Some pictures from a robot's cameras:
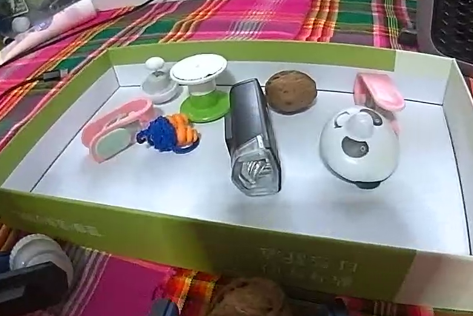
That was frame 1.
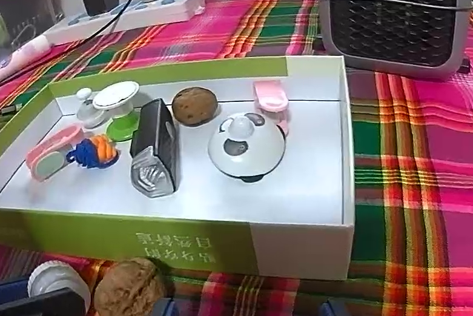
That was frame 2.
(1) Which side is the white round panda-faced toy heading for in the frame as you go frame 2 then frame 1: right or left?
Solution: right
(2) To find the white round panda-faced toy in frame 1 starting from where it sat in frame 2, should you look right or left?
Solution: right
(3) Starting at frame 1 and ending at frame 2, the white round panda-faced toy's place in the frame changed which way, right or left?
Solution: left
